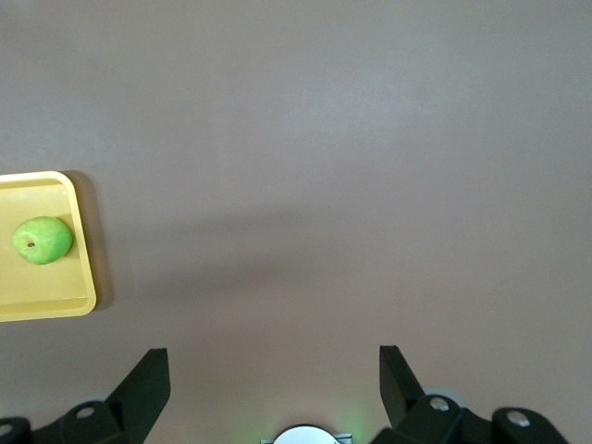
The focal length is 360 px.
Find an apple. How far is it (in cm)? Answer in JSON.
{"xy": [42, 240], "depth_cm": 58.2}
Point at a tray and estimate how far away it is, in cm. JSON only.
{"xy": [46, 301], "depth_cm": 67.4}
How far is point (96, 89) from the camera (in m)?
0.598
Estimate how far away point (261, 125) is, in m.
0.602
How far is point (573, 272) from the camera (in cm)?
63.6
